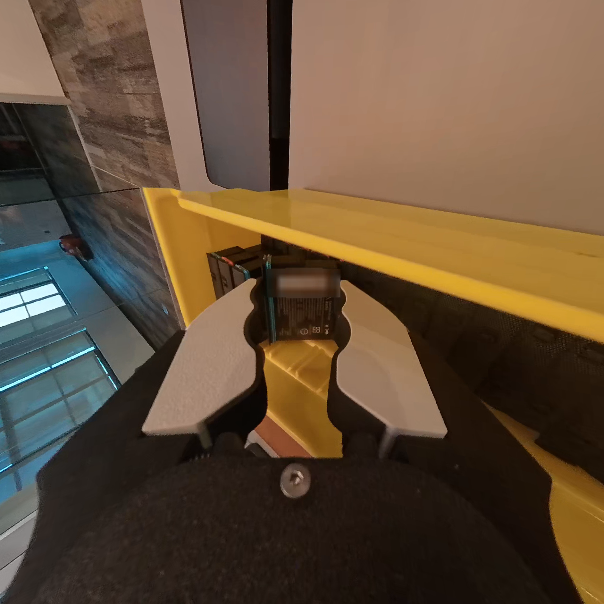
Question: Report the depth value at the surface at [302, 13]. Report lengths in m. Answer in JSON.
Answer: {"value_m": 0.141}

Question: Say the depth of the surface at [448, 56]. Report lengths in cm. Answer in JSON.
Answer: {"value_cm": 11.1}

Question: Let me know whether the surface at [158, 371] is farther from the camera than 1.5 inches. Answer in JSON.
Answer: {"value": true}

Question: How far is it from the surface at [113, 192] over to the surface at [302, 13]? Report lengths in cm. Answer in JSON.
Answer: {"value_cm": 346.5}

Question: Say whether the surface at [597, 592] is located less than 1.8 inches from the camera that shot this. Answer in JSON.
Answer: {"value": false}

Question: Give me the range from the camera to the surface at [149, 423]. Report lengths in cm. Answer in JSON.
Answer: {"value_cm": 6.2}

